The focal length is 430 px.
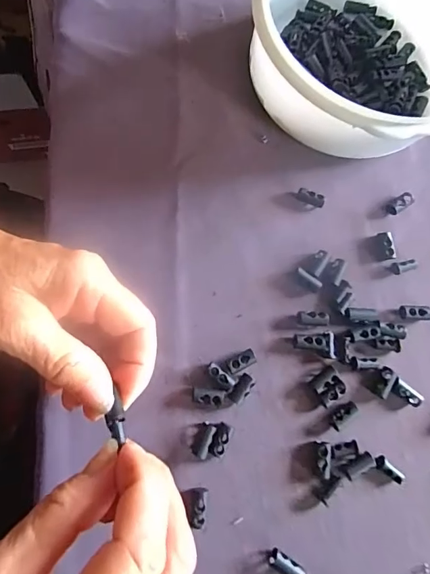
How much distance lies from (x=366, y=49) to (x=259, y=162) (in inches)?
4.65

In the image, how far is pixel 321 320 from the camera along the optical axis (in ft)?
0.935

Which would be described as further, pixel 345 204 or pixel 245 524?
pixel 345 204

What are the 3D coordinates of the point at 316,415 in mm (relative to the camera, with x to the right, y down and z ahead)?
(60, 73, 285)

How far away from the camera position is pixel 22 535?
0.571 ft

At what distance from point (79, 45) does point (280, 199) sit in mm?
188

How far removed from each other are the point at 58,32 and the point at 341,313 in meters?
0.284

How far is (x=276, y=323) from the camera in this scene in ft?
0.946

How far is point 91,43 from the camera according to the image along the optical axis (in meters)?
0.288

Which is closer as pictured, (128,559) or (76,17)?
(128,559)

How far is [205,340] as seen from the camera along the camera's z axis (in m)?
0.281

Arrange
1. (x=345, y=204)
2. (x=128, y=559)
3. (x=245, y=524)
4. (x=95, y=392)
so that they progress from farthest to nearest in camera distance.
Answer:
1. (x=345, y=204)
2. (x=245, y=524)
3. (x=95, y=392)
4. (x=128, y=559)

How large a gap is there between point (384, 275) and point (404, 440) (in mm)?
99

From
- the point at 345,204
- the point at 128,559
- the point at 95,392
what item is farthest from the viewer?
the point at 345,204

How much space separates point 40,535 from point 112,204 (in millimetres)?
182

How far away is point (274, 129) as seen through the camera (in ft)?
0.989

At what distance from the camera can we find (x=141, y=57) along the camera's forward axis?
0.293m

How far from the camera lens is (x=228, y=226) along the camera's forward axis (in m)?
0.292

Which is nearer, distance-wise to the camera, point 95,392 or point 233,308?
point 95,392

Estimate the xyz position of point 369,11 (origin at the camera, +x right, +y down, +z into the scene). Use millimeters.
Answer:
(122, -215, 310)

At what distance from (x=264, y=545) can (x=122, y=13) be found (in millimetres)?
363

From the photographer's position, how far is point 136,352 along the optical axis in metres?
0.216

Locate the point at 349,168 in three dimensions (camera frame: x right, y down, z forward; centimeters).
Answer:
(9.6, -8.6, 30.4)
